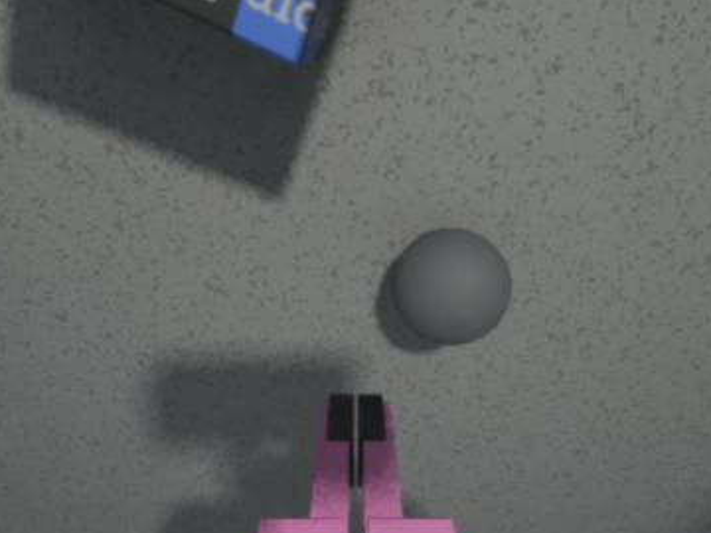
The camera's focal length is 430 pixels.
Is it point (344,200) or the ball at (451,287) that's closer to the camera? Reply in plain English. Of the two, point (344,200) and the ball at (451,287), the one nearest the camera is the ball at (451,287).
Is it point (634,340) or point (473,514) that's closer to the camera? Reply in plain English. Of the two, point (634,340) and point (473,514), the one nearest the camera is point (634,340).
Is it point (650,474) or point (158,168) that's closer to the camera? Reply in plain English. Of the two, point (650,474) and point (158,168), the one nearest the camera is point (158,168).
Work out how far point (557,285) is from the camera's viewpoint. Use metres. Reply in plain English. Point (557,285) sits 0.18 m from the camera.
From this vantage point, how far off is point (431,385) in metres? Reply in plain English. Relative to the camera, point (431,385) sits at a depth of 0.21 m.
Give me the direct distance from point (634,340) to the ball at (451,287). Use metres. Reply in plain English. In the real scene, point (634,340) and the ball at (451,287) are separated by 0.11 m, point to point.
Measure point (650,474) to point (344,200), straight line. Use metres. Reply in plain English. The Euclidean distance from point (650,474) to point (344,200) measures 0.23 m.
